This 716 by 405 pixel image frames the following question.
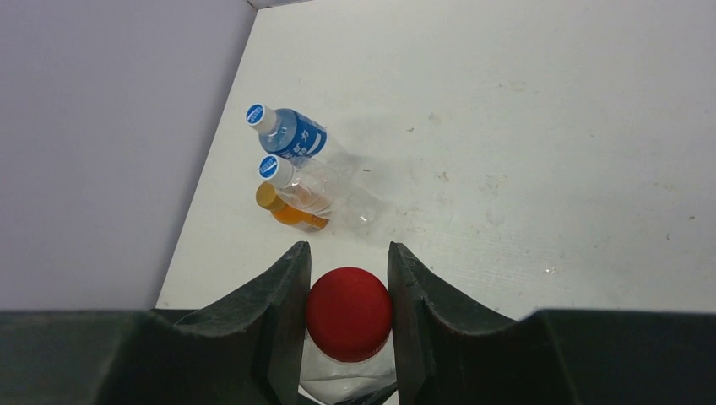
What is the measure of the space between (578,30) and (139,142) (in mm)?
738

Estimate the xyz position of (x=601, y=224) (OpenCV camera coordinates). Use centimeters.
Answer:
(27.9, 2.6, 41.2)

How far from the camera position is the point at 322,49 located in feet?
2.316

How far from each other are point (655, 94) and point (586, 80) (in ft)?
0.246

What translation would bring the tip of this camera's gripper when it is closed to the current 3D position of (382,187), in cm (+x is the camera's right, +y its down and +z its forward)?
(4.4, -4.0, 41.1)

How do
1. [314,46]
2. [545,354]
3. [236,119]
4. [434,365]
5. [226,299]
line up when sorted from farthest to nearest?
[236,119]
[314,46]
[226,299]
[434,365]
[545,354]

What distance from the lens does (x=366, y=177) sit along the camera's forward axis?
57.9cm

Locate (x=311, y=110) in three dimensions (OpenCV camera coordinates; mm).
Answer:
(-81, -169, 676)

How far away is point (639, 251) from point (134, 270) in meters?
0.805

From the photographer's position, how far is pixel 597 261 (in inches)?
15.91

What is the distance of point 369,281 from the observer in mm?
131

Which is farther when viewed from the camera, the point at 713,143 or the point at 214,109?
the point at 214,109

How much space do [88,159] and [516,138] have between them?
67.6cm

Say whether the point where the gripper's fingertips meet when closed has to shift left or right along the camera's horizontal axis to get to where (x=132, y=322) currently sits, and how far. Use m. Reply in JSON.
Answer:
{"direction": "left", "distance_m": 0.018}

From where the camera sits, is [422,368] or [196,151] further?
[196,151]

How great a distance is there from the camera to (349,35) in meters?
0.683

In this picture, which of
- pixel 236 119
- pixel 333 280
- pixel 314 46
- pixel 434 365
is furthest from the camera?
pixel 236 119

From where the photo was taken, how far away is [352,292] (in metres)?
0.128

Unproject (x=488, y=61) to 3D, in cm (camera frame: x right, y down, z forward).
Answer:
(19.5, -20.6, 53.4)

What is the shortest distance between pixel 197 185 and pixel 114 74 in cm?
25.1

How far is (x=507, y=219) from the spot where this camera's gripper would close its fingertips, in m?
0.368

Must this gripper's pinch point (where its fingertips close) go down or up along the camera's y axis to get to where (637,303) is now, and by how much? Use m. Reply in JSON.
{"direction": "down", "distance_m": 0.088}

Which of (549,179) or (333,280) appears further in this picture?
(549,179)

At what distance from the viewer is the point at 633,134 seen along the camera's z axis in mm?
420

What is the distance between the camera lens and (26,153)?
0.541 meters

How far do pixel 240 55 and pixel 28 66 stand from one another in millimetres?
405

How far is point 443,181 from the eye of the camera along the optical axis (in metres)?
0.516
